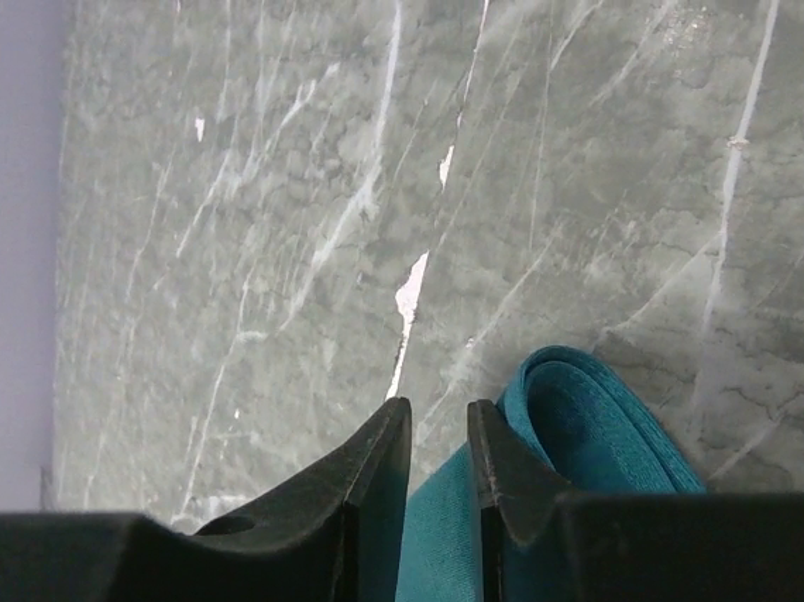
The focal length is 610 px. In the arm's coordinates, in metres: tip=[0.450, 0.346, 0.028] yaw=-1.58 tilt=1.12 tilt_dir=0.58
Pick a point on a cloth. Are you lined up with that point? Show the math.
Cloth: at (583, 422)
Going straight down, the gripper lands at: (480, 407)
Offset right in the picture ≈ 0.035 m
Offset up in the picture ≈ 0.001 m
Picture right, in the arm's axes = (cos(yaw), sin(yaw)) = (cos(-1.58), sin(-1.58)) = (-0.009, -1.000)
Picture up, in the arm's axes = (-sin(yaw), cos(yaw)) = (1.000, -0.009)
Move = offset right · picture right + offset up · picture up = 0.035 · (-0.009, -1.000) + 0.001 · (1.000, -0.009) = (0.001, -0.035) m
New position = tip + move = (0.450, 0.346) + (0.001, -0.035) = (0.451, 0.311) m
Length of the move = √(0.001² + (-0.035)²) = 0.035 m
Lined up (within 0.02 m)? 0.035 ≥ 0.02, so no
